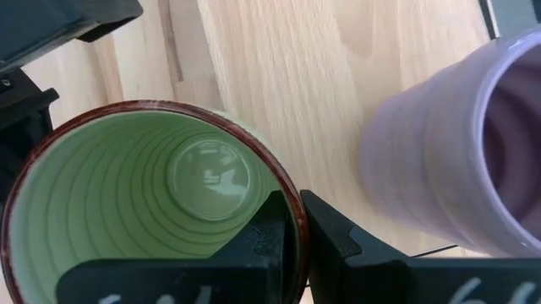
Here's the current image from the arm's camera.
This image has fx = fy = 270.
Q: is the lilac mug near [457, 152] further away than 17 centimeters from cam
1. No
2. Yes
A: 1. No
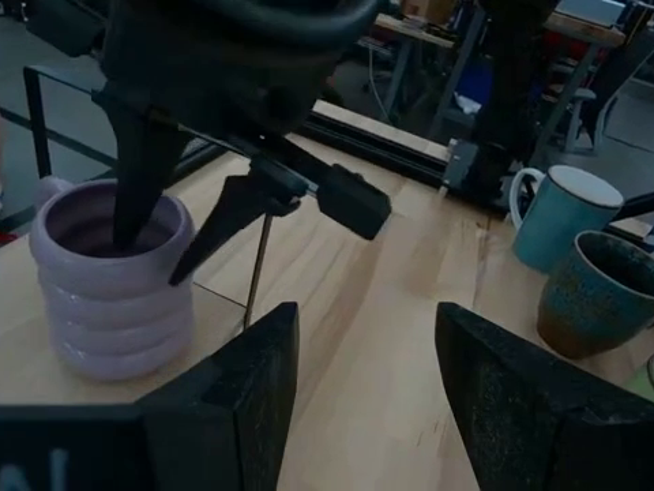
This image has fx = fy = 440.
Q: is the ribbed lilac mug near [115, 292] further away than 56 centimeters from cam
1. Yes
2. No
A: 2. No
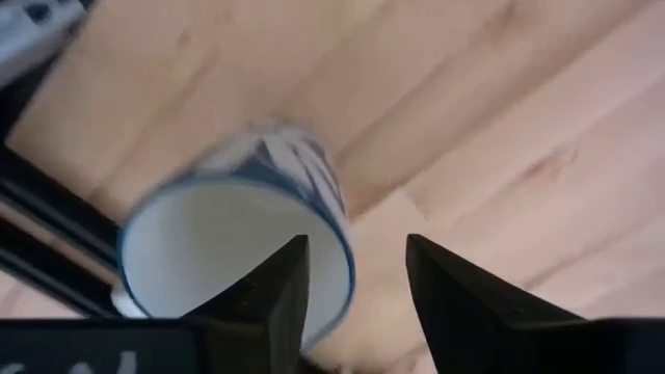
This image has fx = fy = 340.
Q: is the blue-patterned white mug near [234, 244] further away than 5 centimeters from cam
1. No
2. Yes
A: 2. Yes
